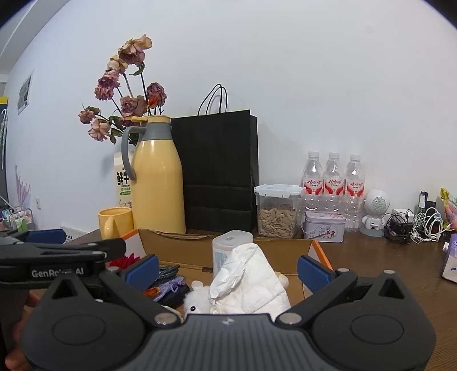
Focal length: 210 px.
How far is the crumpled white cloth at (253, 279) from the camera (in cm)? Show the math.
True span ≈ 6.9 cm
Endpoints: (215, 276), (282, 282)
Span in the image = √((282 - 215)² + (282 - 276)²) = 67 px
Depth = focal length × true span / span in the image = 210 × 6.9 / 67 = 21.6 cm
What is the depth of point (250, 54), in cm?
55.4
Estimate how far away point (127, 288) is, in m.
0.070
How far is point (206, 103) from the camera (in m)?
0.634
